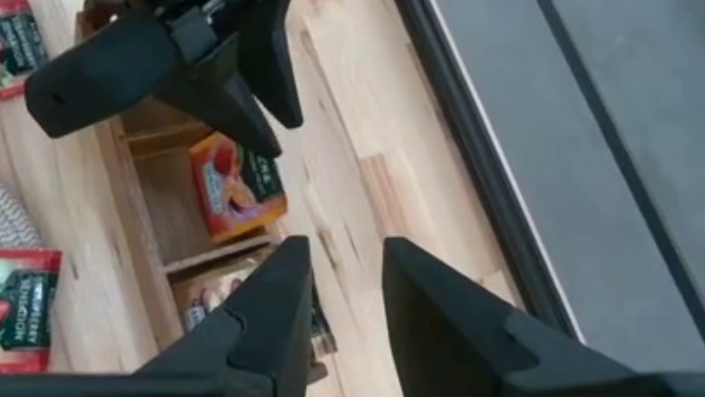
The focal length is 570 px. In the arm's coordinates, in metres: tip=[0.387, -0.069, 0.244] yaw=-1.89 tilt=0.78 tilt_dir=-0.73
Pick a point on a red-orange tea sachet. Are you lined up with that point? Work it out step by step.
Red-orange tea sachet: at (227, 182)
Going straight down, the gripper lands at: (157, 320)
Offset right in the picture ≈ 0.032 m
Offset up in the picture ≈ 0.080 m
Picture right, in the arm's axes = (cos(yaw), sin(yaw)) = (cos(-1.89), sin(-1.89)) = (-0.314, -0.949)
Picture up, in the arm's axes = (-sin(yaw), cos(yaw)) = (0.949, -0.314)
Move = offset right × picture right + offset up × picture up = 0.032 × (-0.314, -0.949) + 0.080 × (0.949, -0.314) = (0.066, -0.055) m
Goal = tip + move = (0.387, -0.069) + (0.066, -0.055) = (0.453, -0.124) m
Length of the move = √(0.066² + (-0.055)²) = 0.086 m
Lined up (within 0.02 m)? 0.086 ≥ 0.02, so no
